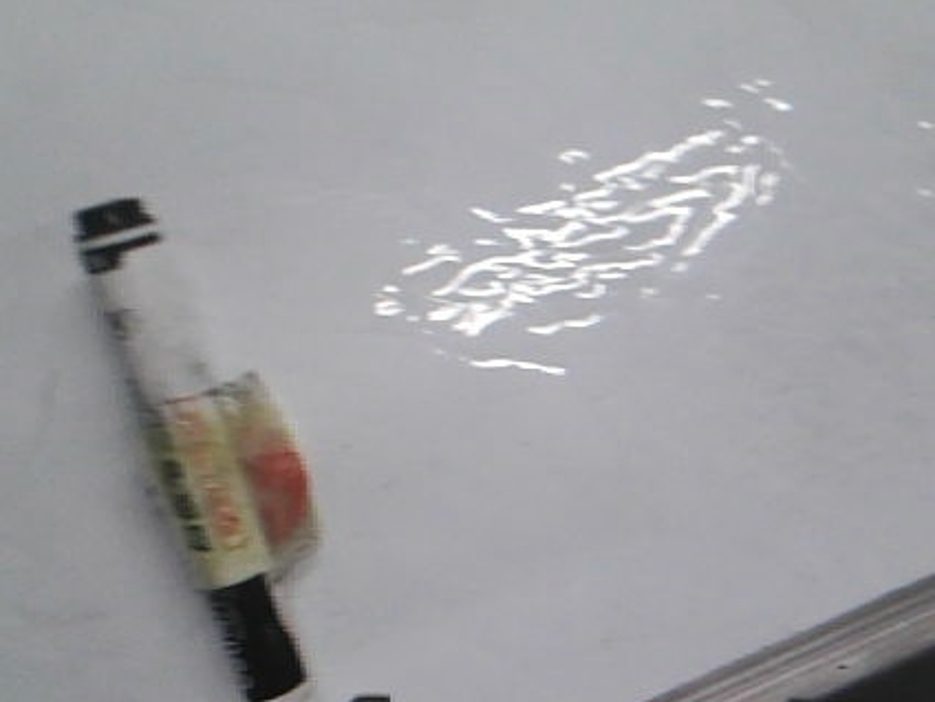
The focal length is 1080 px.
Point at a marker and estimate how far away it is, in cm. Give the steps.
Location: (197, 471)
Edge pixels: (160, 492), (242, 465)
Span in the image = √((242 − 160)² + (492 − 465)²) = 86 px
Real span ≈ 1.7 cm
Depth = focal length × real span / span in the image = 1080 × 1.7 / 86 = 21.3 cm
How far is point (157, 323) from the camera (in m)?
0.225
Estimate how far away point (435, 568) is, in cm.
26.0
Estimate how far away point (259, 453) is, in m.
0.230
